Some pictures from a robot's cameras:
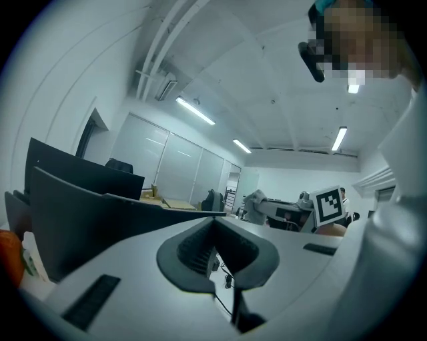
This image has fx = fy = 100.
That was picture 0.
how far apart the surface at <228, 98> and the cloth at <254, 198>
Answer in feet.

9.9 feet

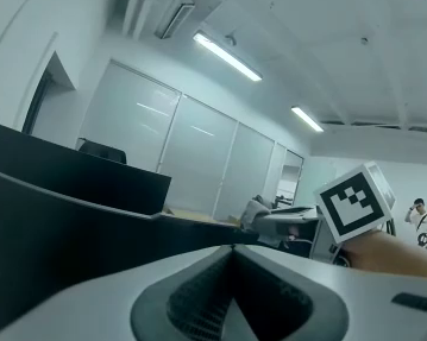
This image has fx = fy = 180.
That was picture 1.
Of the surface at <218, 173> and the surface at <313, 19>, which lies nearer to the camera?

the surface at <313, 19>

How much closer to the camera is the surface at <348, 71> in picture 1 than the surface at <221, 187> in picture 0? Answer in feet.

5.5 feet

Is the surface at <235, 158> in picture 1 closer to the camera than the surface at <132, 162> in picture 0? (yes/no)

no

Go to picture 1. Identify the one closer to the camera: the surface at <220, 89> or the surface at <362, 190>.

the surface at <362, 190>

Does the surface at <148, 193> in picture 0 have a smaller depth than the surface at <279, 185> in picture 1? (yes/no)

yes

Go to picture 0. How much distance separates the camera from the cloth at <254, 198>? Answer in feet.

0.8 feet

